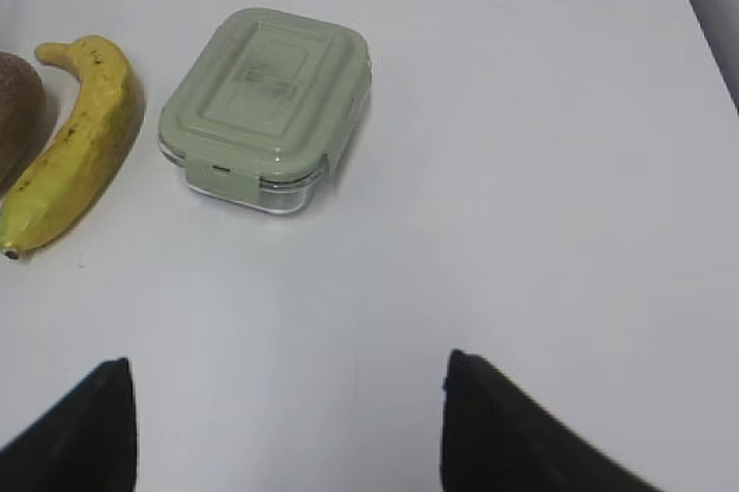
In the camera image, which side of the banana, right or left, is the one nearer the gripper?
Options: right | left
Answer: right
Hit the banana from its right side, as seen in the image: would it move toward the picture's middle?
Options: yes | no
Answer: no
